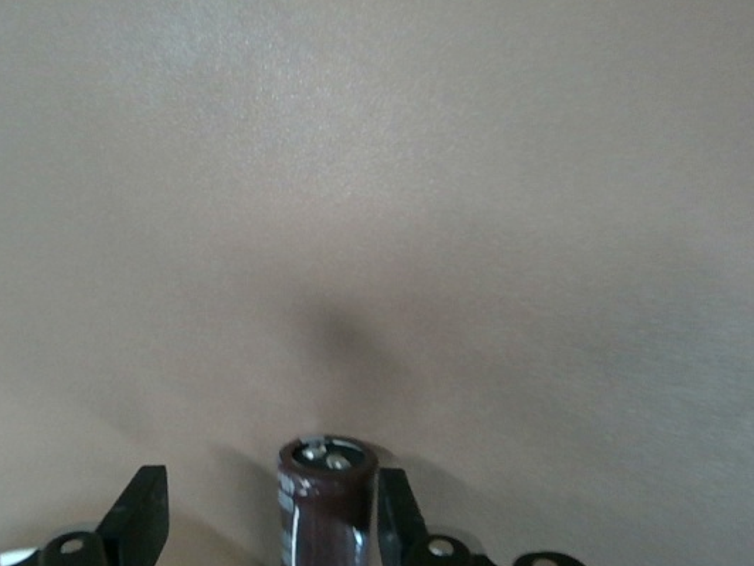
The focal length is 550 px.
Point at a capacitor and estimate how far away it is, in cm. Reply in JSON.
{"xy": [328, 539], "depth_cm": 14.8}
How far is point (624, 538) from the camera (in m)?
0.159
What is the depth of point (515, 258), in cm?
15.4
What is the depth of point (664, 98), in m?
0.140
